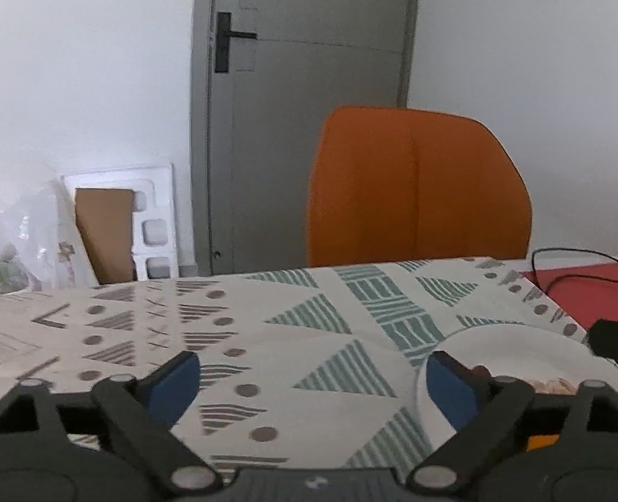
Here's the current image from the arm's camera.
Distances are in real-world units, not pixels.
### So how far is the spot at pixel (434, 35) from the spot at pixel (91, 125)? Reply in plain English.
Roughly 1.35 metres in a straight line.

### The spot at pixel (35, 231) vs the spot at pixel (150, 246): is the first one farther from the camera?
no

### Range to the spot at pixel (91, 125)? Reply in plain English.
Estimated at 1.36 metres.

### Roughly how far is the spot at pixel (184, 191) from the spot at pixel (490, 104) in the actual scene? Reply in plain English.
They're about 1.17 metres apart.

